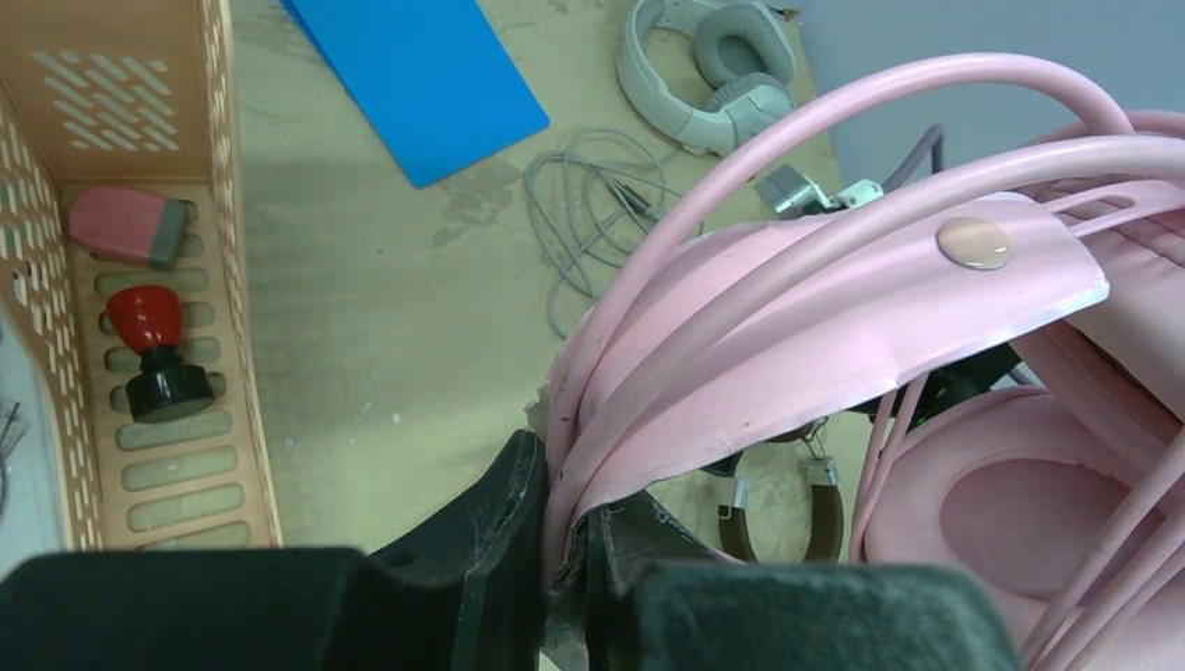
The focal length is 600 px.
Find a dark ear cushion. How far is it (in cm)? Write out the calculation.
Position in the image: (738, 41)
Opposite edges: (693, 46), (785, 44)
Size in the image = sqrt((785 - 693)^2 + (46 - 44)^2) = 92 px
True size: about 10.2 cm
Depth = focal length * true size / size in the image = 600 * 10.2 / 92 = 66.5 cm
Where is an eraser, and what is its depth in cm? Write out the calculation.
Position in the image: (129, 222)
Opposite edges: (119, 260), (135, 190)
Size in the image = sqrt((135 - 119)^2 + (260 - 190)^2) = 72 px
True size: about 4.4 cm
Depth = focal length * true size / size in the image = 600 * 4.4 / 72 = 36.7 cm
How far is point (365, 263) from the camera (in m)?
0.452
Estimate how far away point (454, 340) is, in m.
0.474
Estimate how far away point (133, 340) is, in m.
0.342
